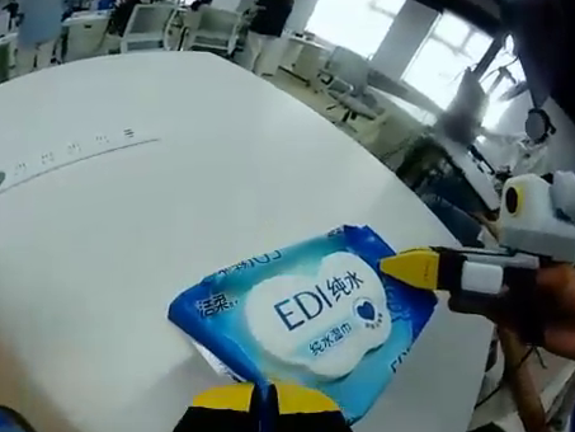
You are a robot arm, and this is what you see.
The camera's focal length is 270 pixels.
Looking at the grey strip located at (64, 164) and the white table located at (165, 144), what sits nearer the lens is the grey strip.
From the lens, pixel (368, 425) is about 6.8 inches away.
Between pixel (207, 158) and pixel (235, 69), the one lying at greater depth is pixel (235, 69).
